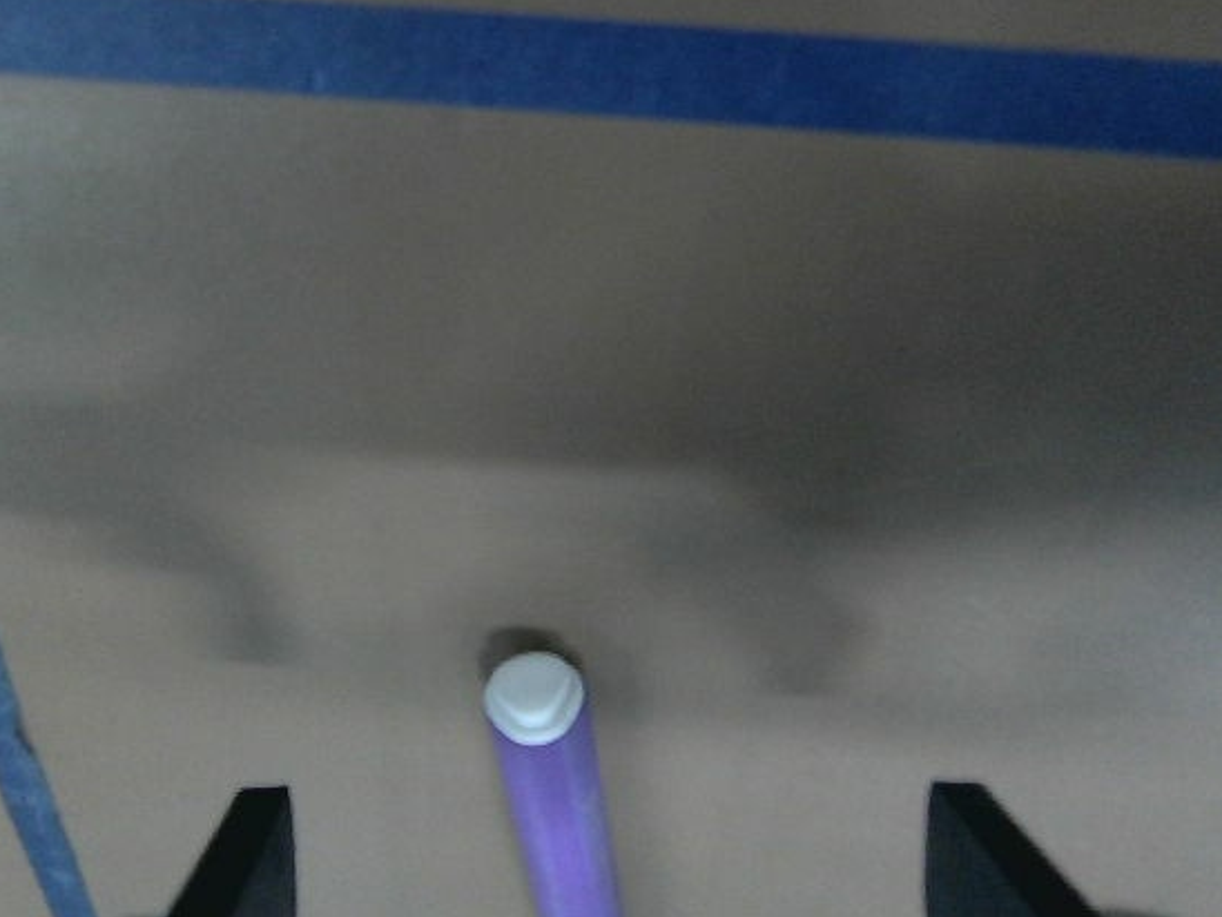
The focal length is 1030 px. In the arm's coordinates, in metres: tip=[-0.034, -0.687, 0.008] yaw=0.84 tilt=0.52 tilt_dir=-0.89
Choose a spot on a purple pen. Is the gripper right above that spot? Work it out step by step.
Purple pen: pixel (554, 815)
Where the gripper would land: (615, 729)
Offset right in the picture ≈ -0.009 m
Offset up in the picture ≈ -0.011 m
Picture right, in the arm's axes = (cos(yaw), sin(yaw)) = (cos(0.84), sin(0.84)) = (0.667, 0.745)
Picture up, in the arm's axes = (-sin(yaw), cos(yaw)) = (-0.745, 0.667)
Move = offset right × picture right + offset up × picture up = -0.009 × (0.667, 0.745) + (-0.011) × (-0.745, 0.667) = (0.002, -0.014) m
New position = tip + move = (-0.034, -0.687) + (0.002, -0.014) = (-0.032, -0.701) m
Distance to move = √(0.002² + (-0.014)²) = 0.014 m
Lined up (within 0.02 m)? 0.014 < 0.02, so yes
